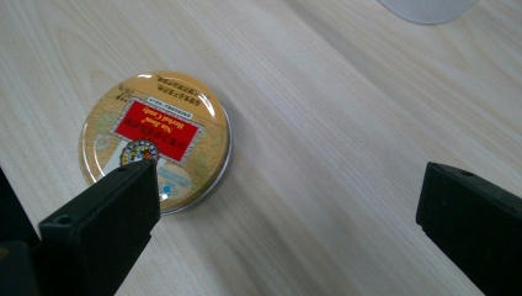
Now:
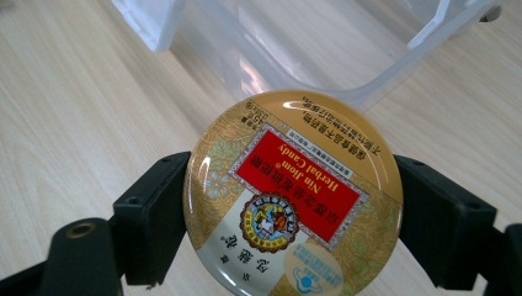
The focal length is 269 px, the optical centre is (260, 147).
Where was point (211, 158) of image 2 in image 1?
moved
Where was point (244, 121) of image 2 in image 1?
moved
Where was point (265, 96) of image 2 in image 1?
moved
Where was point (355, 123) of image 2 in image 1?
moved
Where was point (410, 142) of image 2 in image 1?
out of view
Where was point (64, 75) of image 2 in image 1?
out of view
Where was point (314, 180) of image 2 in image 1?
moved
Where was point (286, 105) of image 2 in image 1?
moved
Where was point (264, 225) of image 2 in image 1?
moved
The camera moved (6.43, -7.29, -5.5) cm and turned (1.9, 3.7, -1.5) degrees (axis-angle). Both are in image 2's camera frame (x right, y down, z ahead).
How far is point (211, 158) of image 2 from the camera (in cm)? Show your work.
Same point in image 1: it moved, so can't triangulate
Depth by eye ≈ 7.5 cm
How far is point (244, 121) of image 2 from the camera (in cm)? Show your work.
Same point in image 1: it moved, so can't triangulate
Depth by eye ≈ 7.7 cm
